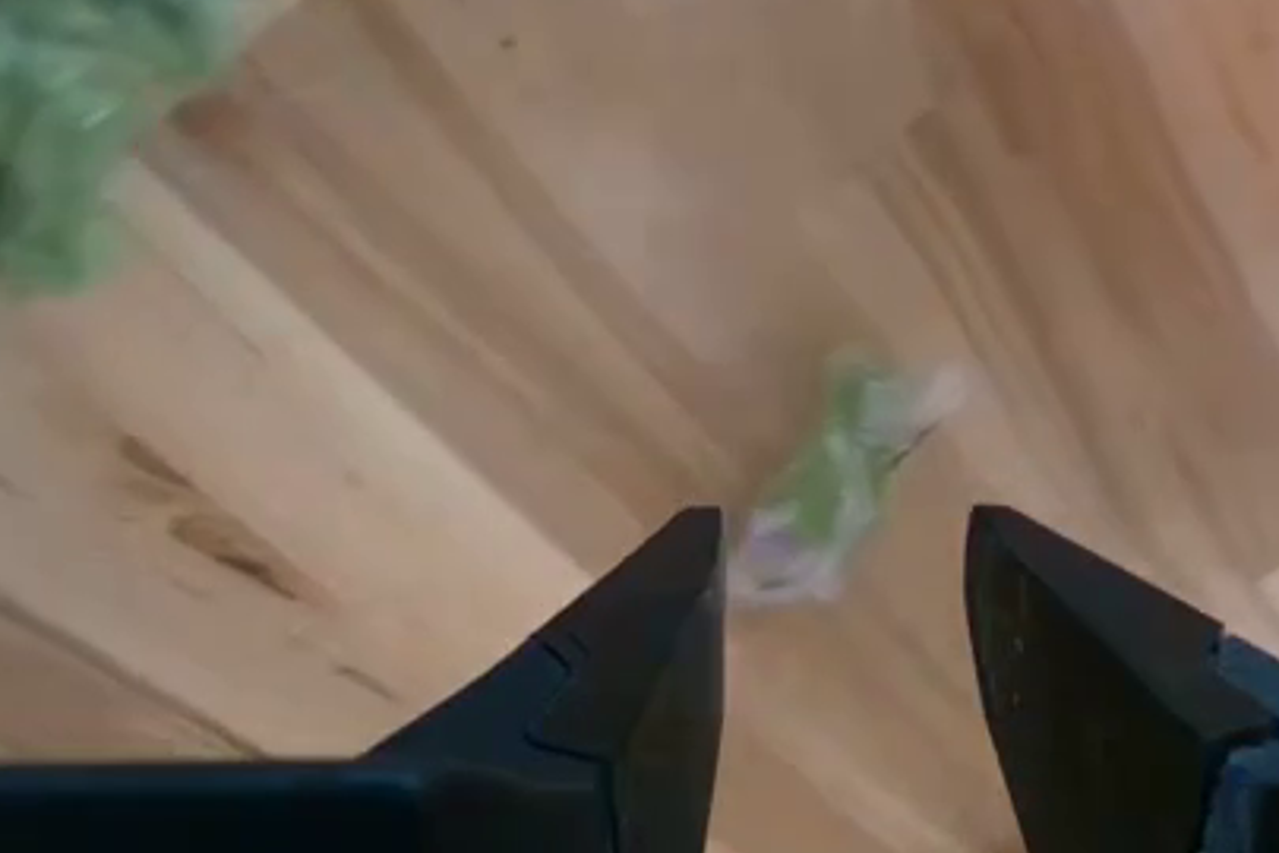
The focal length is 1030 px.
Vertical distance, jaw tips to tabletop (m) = 0.114
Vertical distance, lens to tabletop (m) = 0.201
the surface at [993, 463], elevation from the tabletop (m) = 0.000
